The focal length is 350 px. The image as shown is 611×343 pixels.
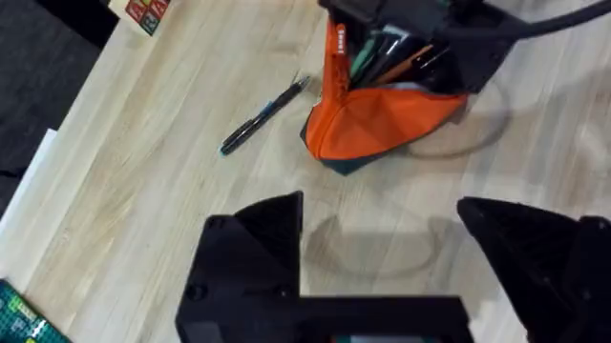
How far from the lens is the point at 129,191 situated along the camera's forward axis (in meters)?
0.458

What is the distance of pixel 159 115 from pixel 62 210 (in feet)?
0.607

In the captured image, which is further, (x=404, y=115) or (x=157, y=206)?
(x=157, y=206)

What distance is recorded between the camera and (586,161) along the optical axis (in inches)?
13.78

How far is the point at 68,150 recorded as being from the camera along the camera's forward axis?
0.500 metres

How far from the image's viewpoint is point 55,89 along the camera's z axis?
1.753 metres

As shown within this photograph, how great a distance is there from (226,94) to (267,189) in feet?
0.477

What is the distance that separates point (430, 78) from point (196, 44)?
0.326m

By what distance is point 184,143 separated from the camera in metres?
0.458

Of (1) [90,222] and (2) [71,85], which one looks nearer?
(1) [90,222]

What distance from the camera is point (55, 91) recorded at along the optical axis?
1.749 meters

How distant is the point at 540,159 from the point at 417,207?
0.134m

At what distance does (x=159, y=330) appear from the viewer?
40.2cm

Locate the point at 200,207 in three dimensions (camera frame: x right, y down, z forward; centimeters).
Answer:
(-12.6, 3.9, 43.0)

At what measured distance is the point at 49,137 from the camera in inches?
34.18

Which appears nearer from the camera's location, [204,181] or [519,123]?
[519,123]

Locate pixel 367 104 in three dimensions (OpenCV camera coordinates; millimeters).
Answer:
(61, -67, 329)

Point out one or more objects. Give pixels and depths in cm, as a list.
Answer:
- bag [382, 120]: 34.5 cm
- dark pen [263, 116]: 43.5 cm
